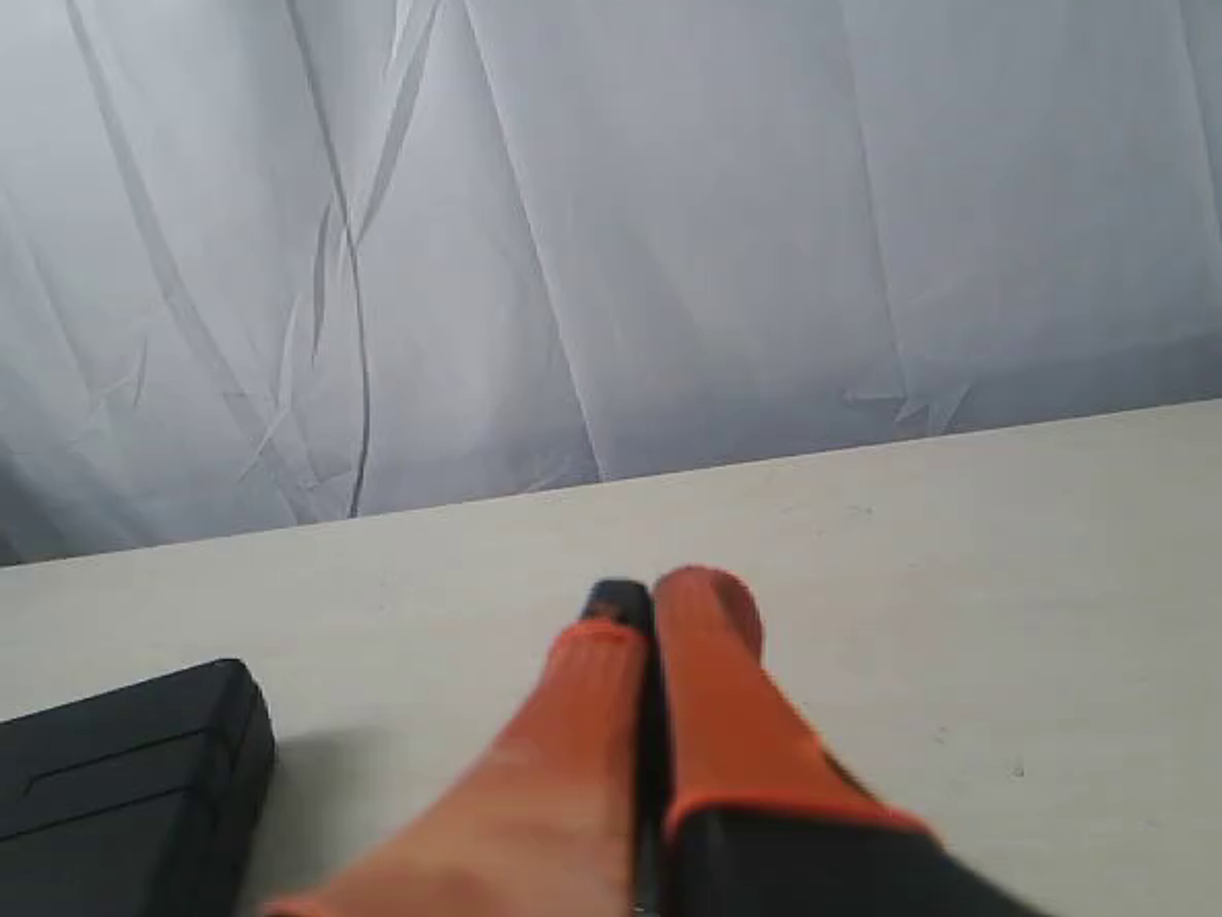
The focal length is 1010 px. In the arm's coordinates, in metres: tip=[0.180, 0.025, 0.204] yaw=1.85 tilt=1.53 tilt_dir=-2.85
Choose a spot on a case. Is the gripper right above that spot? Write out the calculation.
Case: at (126, 785)
Going straight down, the gripper lands: below the image
Error right in the image ≈ -0.269 m
Error up in the image ≈ 0.236 m
Image right, in the arm's axes = (cos(yaw), sin(yaw)) = (cos(1.85), sin(1.85)) = (-0.276, 0.961)
Image up, in the arm's axes = (-sin(yaw), cos(yaw)) = (-0.961, -0.276)
Move = error right × image right + error up × image up = -0.269 × (-0.276, 0.961) + 0.236 × (-0.961, -0.276) = (-0.153, -0.324) m
Goal = tip + move = (0.180, 0.025) + (-0.153, -0.324) = (0.027, -0.299) m
Length of the move = √((-0.153)² + (-0.324)²) = 0.358 m
Lined up (within 0.02 m)? 0.358 ≥ 0.02, so no
